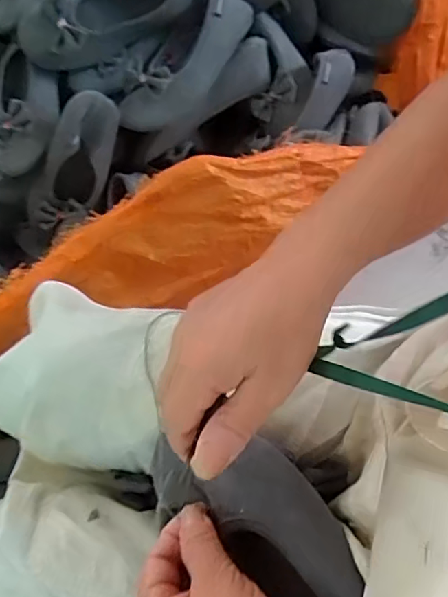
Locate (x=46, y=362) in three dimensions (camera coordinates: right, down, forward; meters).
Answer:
(-0.133, 0.048, 0.396)

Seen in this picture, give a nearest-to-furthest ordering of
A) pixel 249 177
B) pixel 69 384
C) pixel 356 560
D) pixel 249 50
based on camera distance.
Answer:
1. pixel 356 560
2. pixel 69 384
3. pixel 249 177
4. pixel 249 50

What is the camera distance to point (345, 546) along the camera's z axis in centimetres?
34.1

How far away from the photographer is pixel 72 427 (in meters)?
0.398

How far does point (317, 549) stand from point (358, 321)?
0.191m

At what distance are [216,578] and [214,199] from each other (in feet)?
1.378

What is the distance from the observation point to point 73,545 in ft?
1.253

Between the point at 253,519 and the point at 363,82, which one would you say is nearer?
the point at 253,519

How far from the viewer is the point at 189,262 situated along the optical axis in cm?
67.3

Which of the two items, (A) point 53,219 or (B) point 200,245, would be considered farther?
(A) point 53,219

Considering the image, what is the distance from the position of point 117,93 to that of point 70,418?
50.7 centimetres

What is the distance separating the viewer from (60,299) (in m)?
0.471

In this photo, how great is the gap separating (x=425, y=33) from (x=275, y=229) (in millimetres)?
373

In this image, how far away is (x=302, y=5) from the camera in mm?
789

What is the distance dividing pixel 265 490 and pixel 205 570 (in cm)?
7.5

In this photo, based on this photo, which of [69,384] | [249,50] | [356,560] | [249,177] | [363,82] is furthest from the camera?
[363,82]

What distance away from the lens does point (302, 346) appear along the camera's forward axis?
291mm

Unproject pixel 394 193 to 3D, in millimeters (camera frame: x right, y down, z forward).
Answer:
(92, -57, 286)

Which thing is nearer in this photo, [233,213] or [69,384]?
[69,384]

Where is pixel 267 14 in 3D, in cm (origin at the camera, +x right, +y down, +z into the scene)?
(6.6, -42.8, 78.5)

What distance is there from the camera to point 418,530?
276 mm

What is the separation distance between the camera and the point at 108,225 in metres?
0.608

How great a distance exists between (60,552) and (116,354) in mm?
142
